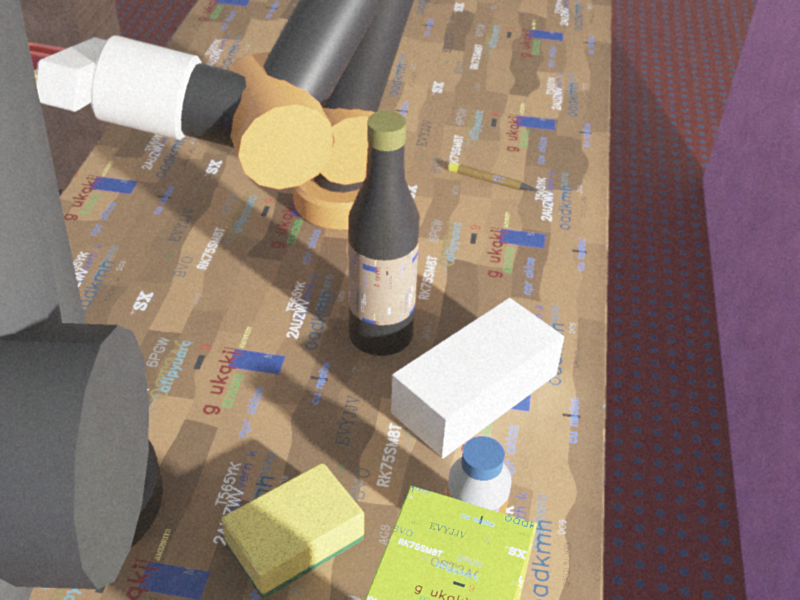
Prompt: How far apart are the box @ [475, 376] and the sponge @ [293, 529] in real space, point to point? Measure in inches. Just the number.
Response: 7.8

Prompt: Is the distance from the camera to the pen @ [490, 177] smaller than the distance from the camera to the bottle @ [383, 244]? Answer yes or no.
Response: no

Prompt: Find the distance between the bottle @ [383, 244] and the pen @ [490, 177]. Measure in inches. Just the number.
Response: 12.5

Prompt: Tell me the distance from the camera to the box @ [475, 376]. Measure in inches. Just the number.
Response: 31.3

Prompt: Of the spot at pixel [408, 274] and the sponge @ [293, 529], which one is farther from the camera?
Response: spot at pixel [408, 274]

